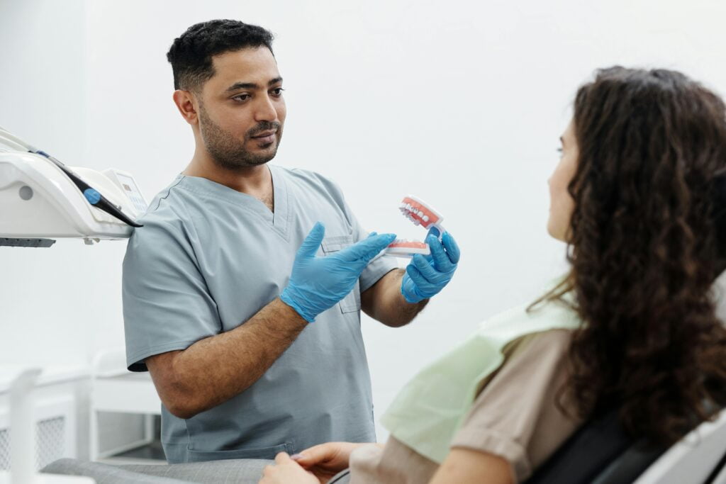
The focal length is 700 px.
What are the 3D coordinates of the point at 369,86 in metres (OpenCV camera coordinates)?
(0.03, -0.62, 2.81)

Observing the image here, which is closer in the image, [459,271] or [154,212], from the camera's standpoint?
[154,212]

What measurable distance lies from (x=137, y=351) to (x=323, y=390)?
0.40 meters

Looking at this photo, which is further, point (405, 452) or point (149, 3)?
point (149, 3)

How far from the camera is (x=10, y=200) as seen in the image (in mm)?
1228

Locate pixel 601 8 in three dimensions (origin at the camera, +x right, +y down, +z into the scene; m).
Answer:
(0.85, -0.83, 2.51)

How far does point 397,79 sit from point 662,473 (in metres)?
2.25

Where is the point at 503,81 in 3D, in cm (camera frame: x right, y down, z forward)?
(52, -60, 263)

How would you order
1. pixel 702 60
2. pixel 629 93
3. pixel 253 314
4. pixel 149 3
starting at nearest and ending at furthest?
1. pixel 629 93
2. pixel 253 314
3. pixel 702 60
4. pixel 149 3

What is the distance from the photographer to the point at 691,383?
0.73 meters

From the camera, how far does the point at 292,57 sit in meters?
2.92

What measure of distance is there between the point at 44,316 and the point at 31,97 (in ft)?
3.00

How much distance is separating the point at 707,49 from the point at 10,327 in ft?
9.45

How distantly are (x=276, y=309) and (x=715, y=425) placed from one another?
0.89 meters

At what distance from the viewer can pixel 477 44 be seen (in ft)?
8.72

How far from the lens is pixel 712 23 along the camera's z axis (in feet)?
7.84

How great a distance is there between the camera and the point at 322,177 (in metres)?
1.85

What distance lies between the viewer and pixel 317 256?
1.58 metres

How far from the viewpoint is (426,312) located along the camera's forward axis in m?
2.71

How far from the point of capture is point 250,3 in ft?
9.83

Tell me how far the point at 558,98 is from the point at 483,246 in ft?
1.98

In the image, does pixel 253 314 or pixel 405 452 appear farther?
pixel 253 314

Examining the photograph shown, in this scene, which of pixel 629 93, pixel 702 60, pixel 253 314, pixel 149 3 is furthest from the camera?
pixel 149 3
